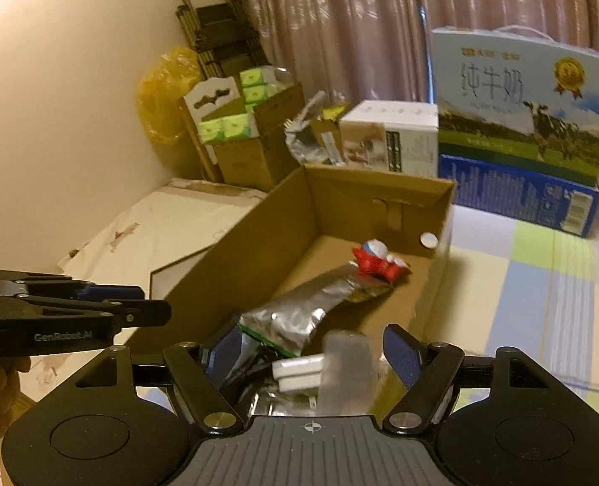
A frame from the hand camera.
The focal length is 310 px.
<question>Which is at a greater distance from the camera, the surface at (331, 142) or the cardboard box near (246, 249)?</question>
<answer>the surface at (331, 142)</answer>
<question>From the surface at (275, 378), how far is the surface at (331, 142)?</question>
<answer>approx. 99.6 cm</answer>
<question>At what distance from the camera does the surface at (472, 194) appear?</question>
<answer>approx. 46.4 cm</answer>
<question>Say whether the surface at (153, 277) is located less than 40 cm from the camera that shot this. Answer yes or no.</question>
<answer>no</answer>
